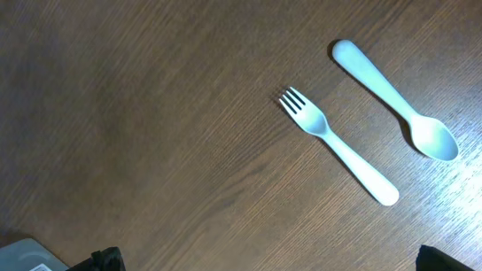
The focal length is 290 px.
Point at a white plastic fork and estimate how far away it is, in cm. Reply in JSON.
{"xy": [304, 112], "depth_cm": 29.1}
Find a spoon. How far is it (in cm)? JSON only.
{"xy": [431, 136], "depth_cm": 28.3}
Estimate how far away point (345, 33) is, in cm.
28.2
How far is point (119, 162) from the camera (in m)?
0.321
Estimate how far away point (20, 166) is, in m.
0.332
